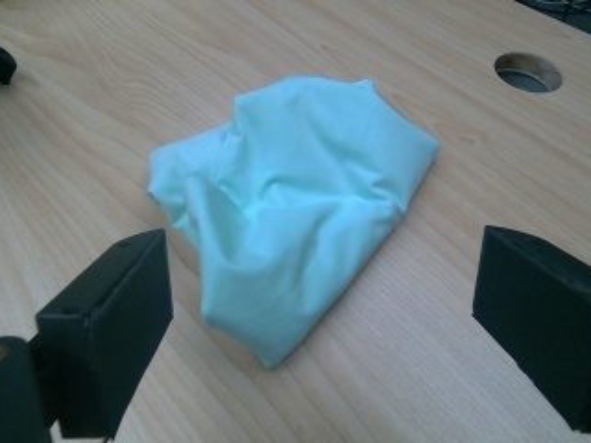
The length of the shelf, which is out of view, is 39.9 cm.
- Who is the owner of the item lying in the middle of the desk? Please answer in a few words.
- The photo cannot show this.
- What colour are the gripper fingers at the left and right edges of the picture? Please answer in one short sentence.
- The gripper fingers are black.
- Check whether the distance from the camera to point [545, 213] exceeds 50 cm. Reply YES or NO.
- NO.
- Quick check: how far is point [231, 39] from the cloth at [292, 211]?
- approx 19.4 cm
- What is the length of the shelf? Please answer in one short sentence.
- The length of the shelf is 39.9 cm.
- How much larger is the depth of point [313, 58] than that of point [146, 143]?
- That's about 5.5 cm.
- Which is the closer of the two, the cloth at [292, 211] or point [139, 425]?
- Going with point [139, 425].
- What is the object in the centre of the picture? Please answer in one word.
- Cloth
